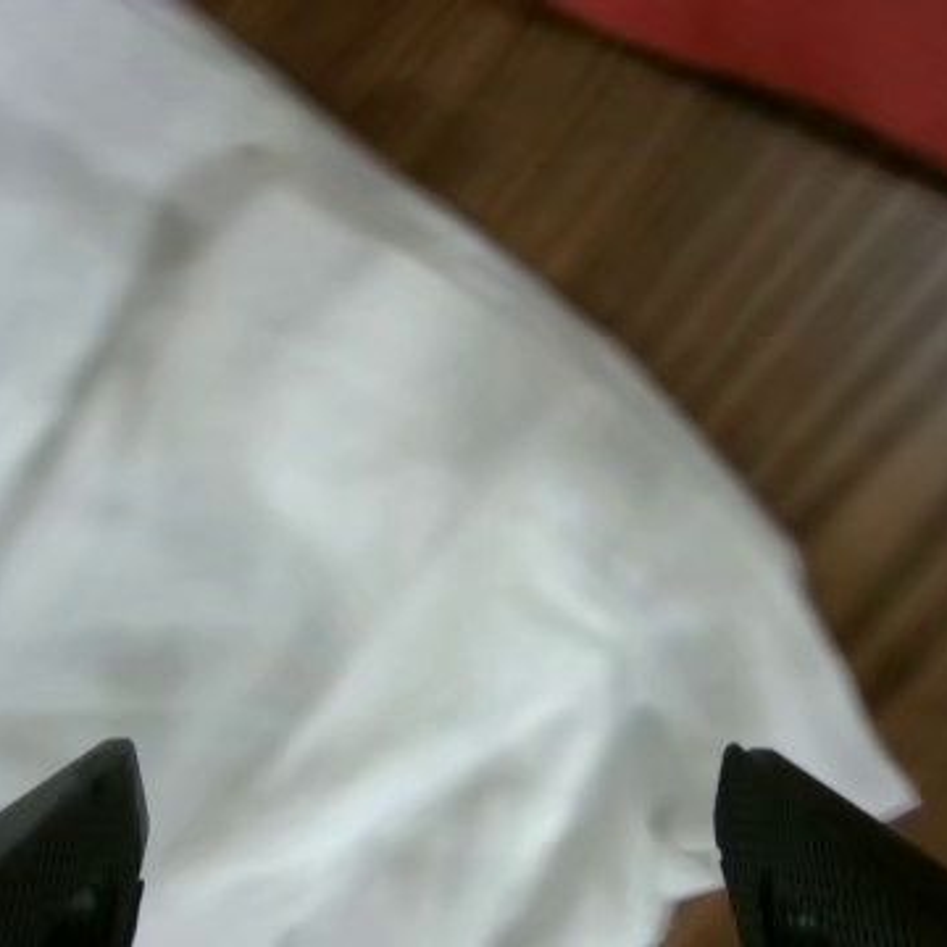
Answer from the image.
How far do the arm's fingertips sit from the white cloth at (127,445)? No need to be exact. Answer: around 10 centimeters
